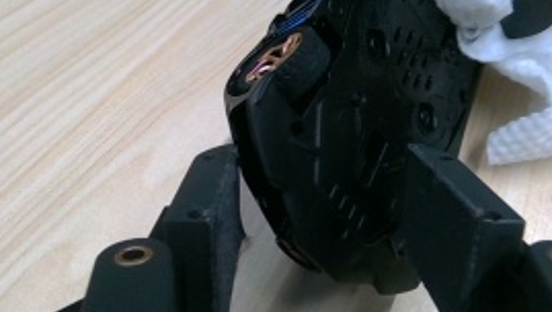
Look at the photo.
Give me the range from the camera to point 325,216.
9.0 centimetres.
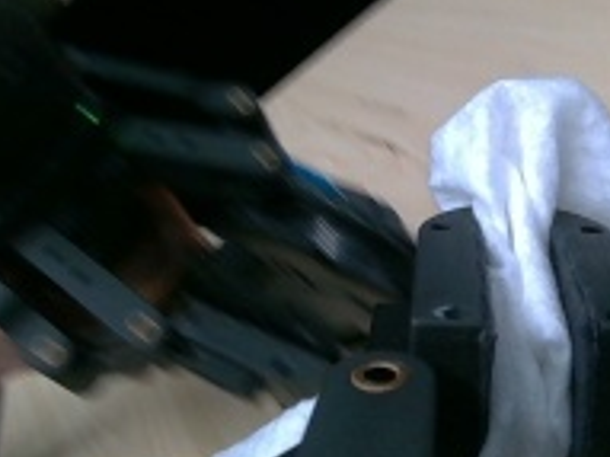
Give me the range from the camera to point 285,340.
16.8 centimetres.
